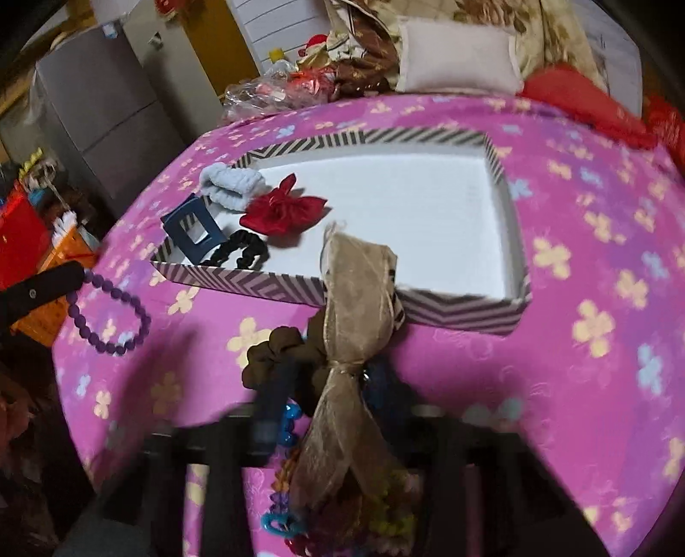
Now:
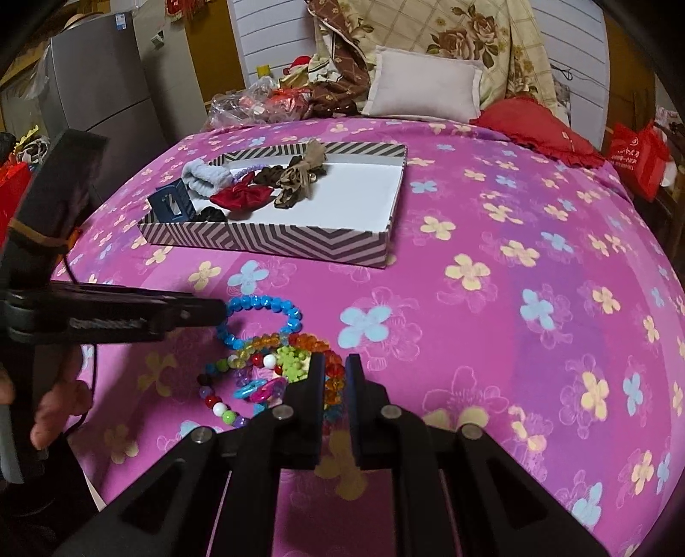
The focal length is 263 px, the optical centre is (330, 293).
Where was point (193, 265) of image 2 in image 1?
[231, 322]
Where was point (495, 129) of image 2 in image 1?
[550, 103]
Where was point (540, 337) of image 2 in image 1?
[650, 406]
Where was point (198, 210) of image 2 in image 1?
[226, 232]
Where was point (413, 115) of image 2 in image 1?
[453, 89]
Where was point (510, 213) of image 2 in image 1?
[610, 227]
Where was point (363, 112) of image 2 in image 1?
[397, 88]
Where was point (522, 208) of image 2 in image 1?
[617, 217]
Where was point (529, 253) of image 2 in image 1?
[639, 287]
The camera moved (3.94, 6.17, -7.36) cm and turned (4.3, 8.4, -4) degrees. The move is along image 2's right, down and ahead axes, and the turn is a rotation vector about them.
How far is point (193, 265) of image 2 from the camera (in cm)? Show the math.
In image 1: (231, 322)
Lens distortion: too large to triangulate
Depth by eye ≈ 25.7 cm
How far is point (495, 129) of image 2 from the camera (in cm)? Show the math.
In image 1: (550, 103)
Lens distortion: too large to triangulate
Depth by eye ≈ 48.8 cm
